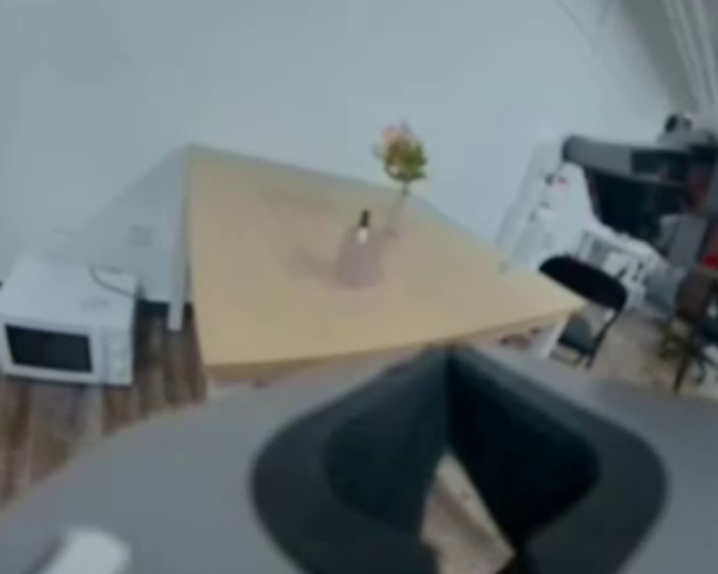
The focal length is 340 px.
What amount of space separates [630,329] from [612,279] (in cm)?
228.2

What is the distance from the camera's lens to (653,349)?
253.7cm

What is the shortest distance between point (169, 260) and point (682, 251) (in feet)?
4.894

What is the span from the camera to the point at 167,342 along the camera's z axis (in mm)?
1347

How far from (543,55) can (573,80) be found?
42.8 centimetres

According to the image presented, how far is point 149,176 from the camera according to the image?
1122 millimetres

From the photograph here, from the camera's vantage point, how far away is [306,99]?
3.861ft

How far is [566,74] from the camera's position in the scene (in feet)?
5.403

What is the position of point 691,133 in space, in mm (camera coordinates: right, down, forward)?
(273, -110, 179)

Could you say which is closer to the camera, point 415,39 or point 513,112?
point 415,39

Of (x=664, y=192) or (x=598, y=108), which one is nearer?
(x=664, y=192)

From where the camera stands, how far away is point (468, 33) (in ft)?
4.076

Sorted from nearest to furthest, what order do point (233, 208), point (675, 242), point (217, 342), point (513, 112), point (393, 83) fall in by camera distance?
1. point (675, 242)
2. point (217, 342)
3. point (233, 208)
4. point (393, 83)
5. point (513, 112)

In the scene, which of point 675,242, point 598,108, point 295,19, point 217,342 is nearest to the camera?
point 675,242

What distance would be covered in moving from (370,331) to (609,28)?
9.144 ft

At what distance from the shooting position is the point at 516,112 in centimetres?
164.5

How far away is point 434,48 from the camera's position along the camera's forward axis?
1233 millimetres

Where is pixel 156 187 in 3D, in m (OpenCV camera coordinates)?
(-0.730, -0.304, 1.153)

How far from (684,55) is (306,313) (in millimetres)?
3807

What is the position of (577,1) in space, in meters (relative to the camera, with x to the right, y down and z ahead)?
(1.325, -1.740, 1.341)

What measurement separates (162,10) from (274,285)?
1.001 meters

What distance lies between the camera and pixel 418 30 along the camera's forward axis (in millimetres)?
1159

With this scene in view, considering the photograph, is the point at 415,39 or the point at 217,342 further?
the point at 415,39
